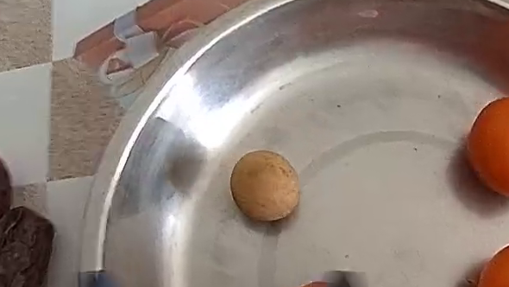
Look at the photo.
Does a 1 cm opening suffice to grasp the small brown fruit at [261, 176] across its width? no
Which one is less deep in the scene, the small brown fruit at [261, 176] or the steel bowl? the small brown fruit
